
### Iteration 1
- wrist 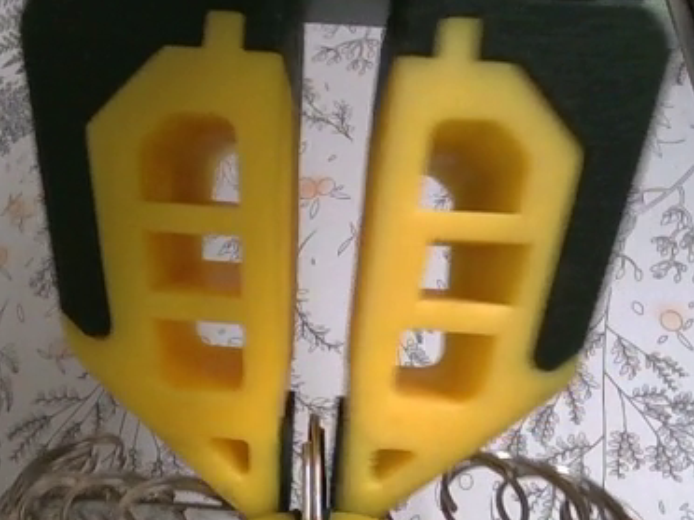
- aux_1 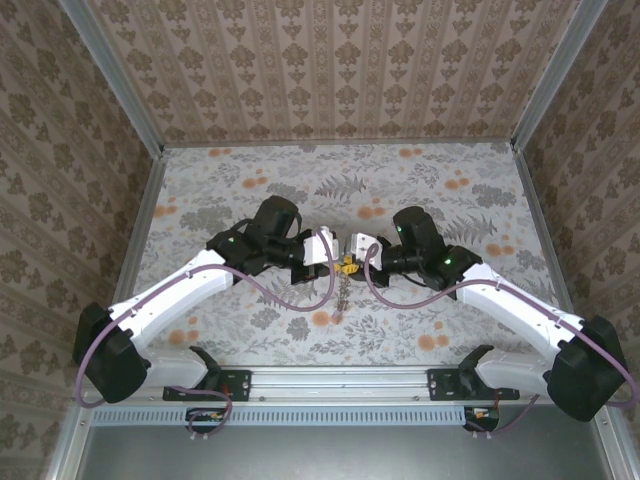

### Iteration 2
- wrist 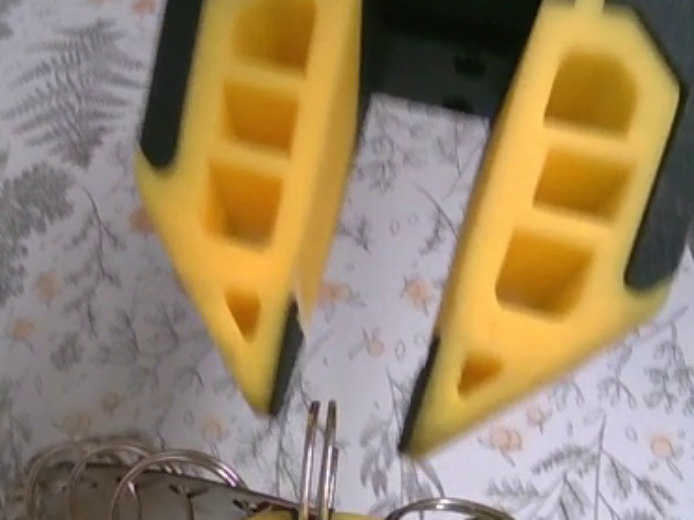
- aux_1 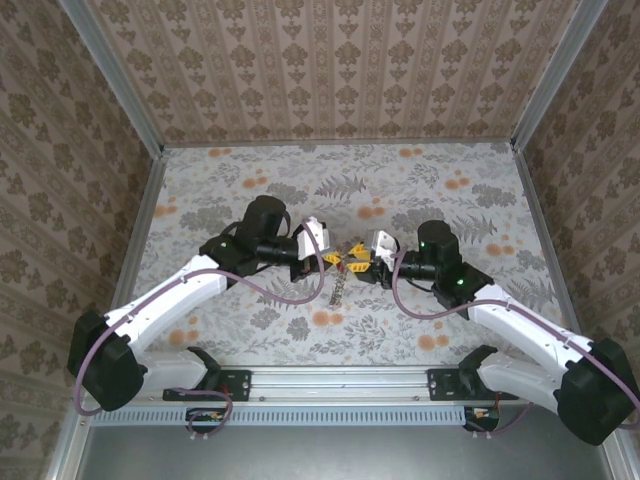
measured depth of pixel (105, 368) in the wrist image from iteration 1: 8 cm
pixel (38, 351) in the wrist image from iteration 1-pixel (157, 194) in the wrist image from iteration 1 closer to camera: pixel (157, 194) in the wrist image from iteration 1

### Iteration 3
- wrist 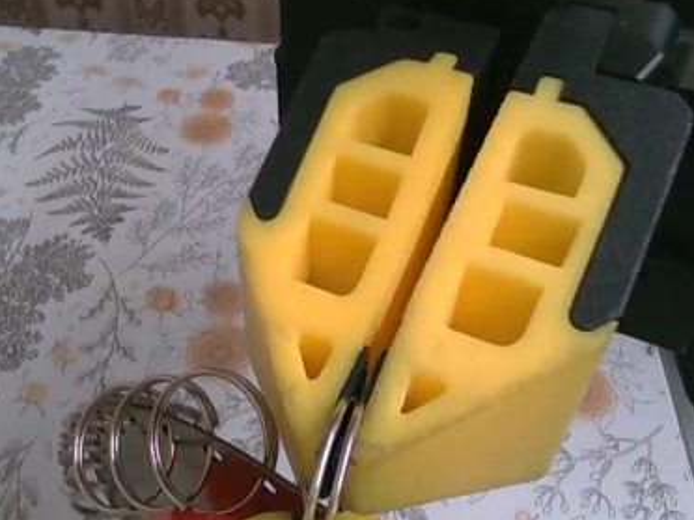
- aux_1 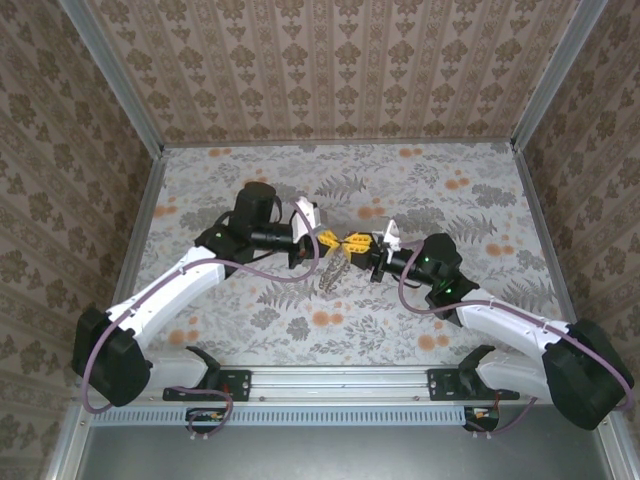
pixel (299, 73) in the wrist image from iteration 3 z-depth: 15 cm
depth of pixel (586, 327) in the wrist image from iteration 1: 8 cm
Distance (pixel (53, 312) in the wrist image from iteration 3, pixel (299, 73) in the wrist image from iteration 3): 33 cm
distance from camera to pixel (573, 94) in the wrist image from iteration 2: 10 cm
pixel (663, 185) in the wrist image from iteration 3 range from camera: 10 cm
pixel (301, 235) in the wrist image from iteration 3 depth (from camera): 10 cm
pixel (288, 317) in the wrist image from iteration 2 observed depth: 10 cm
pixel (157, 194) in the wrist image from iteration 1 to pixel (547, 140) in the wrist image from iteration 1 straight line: 4 cm
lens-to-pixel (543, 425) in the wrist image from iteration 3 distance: 10 cm
